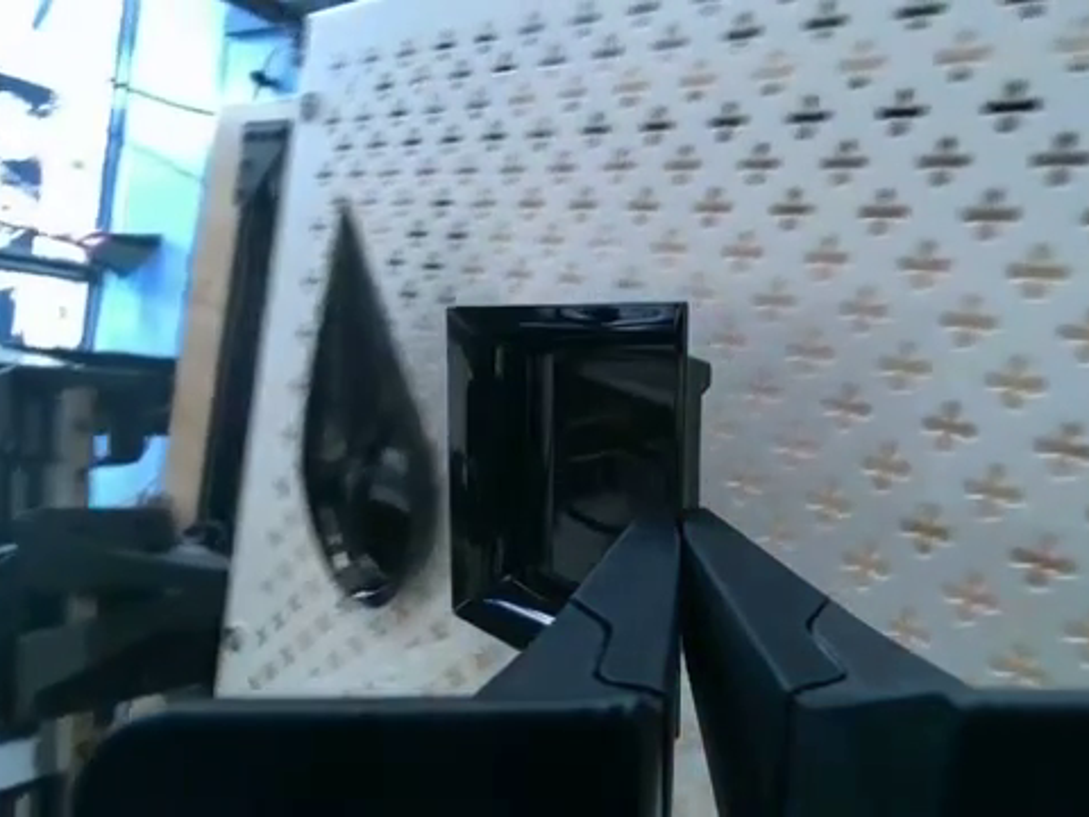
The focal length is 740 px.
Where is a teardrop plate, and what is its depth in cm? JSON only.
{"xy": [366, 443], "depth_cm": 17.3}
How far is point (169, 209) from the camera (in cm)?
265.8
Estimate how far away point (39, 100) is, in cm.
252.9
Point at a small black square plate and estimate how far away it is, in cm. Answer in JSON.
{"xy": [554, 443], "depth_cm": 12.9}
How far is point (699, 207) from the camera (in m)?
0.132
